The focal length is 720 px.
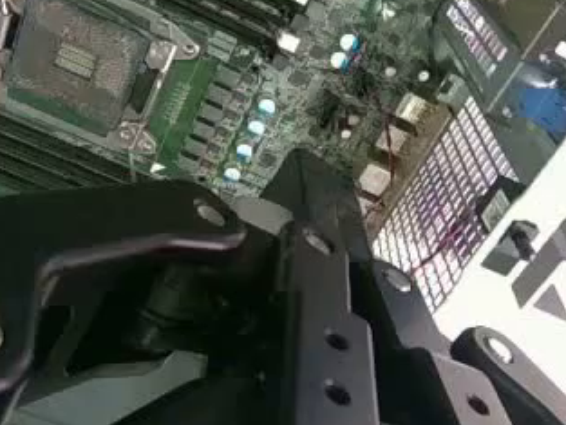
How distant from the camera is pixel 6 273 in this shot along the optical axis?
3.10 inches

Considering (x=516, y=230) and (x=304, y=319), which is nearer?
(x=304, y=319)

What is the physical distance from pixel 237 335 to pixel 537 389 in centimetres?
4.7

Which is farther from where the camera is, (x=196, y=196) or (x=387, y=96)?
(x=387, y=96)

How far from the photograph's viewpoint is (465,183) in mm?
278

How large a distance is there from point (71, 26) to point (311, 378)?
0.959 feet

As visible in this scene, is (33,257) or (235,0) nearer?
(33,257)

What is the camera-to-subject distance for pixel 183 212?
0.357 ft

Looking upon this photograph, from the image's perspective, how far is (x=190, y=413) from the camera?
0.080 m

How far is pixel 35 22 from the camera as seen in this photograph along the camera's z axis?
1.091 feet

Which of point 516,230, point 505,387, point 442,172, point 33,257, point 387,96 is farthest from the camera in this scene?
point 387,96

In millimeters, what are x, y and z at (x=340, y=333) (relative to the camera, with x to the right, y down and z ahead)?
(8, 16, 94)

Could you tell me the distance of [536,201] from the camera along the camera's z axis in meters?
0.209

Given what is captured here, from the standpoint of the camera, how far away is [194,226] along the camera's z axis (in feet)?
0.351

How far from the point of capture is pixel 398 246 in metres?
0.317

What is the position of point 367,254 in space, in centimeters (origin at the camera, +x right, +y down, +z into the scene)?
(1.5, 0.8, 13.2)

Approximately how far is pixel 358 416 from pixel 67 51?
0.300 metres

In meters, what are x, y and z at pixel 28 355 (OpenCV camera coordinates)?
(-0.026, 0.014, 0.071)

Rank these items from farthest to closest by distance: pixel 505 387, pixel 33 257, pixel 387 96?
pixel 387 96 > pixel 505 387 > pixel 33 257

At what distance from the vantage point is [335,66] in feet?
1.103

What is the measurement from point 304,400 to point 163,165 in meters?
0.307

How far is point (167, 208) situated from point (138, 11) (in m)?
0.248

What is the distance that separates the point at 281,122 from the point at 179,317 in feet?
0.856
